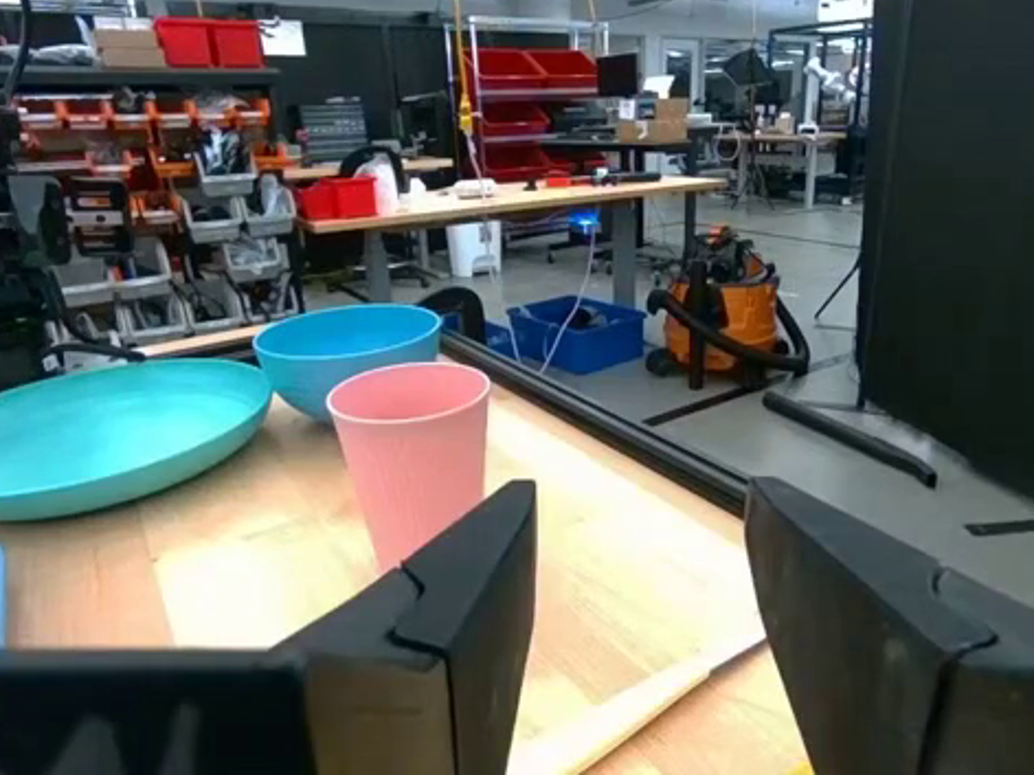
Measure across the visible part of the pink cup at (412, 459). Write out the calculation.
Real size ≈ 7.0 cm
Edge pixels: (351, 479), (487, 435)
Size in the image = sqrt((487 - 351)^2 + (479 - 435)^2) = 143 px
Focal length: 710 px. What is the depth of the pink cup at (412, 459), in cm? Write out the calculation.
Distance from the camera = focal length * real size / size in the image = 710 * 7.0 / 143 = 34.8 cm
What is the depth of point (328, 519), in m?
0.46
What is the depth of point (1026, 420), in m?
1.80
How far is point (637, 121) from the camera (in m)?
3.48
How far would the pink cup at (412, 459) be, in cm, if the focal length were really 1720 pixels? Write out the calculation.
Distance from the camera = focal length * real size / size in the image = 1720 * 7.0 / 143 = 84.2 cm
